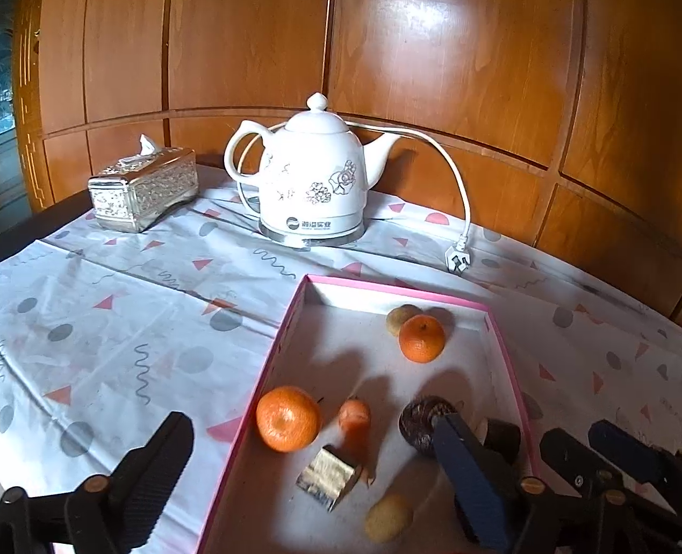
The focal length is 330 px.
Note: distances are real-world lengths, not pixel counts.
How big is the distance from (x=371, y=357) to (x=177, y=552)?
0.674 ft

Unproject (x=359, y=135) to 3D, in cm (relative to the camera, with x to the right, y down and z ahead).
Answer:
(3.4, -23.6, 51.5)

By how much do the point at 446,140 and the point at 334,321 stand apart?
14.05 inches

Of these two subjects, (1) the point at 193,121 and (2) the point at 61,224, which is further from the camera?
(1) the point at 193,121

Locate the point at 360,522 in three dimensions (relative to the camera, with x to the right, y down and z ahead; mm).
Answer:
(14, 137, 149)

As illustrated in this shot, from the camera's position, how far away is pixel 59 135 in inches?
29.01

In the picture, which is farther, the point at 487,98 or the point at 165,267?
the point at 487,98

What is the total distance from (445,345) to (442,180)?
314 millimetres

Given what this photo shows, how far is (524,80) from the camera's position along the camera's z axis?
37.6 centimetres

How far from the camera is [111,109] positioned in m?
0.633

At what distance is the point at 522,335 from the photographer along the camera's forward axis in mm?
317

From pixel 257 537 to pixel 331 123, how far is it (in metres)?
0.422

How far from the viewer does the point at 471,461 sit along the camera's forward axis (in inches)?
3.04

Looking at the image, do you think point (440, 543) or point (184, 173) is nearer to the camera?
point (440, 543)

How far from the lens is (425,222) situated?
1.620 feet

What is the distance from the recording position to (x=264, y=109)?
0.548m

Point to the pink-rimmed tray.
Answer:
(504, 345)

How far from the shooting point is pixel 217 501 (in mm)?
130

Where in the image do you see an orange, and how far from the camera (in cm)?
[287,418], 17.2 cm
